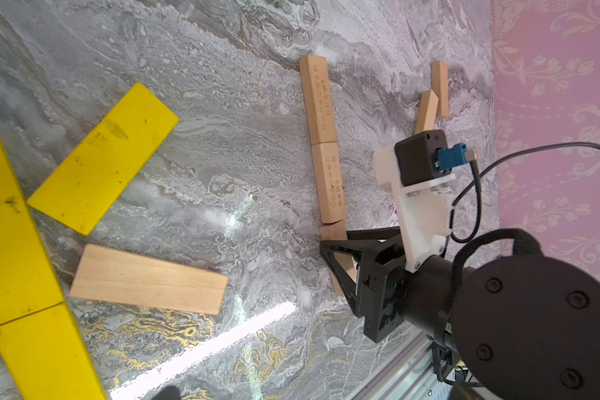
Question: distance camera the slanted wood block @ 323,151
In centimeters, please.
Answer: 27.2 cm

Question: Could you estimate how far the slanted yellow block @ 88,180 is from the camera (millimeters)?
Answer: 157 mm

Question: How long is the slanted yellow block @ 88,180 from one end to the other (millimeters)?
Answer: 89 mm

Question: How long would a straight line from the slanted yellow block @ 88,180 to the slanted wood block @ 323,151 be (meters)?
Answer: 0.186 m

